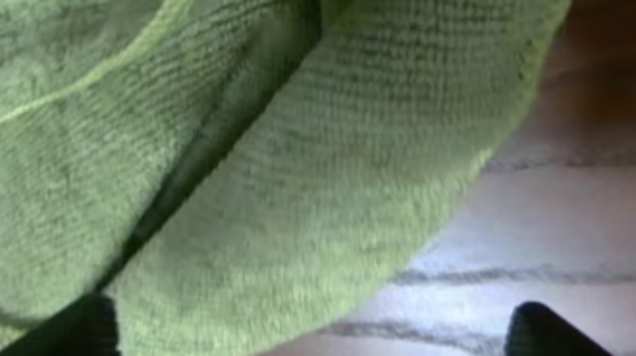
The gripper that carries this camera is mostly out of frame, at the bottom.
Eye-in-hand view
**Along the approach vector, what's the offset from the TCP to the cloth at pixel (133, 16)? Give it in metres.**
0.051

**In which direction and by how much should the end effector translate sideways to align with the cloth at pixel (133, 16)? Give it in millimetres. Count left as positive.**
36

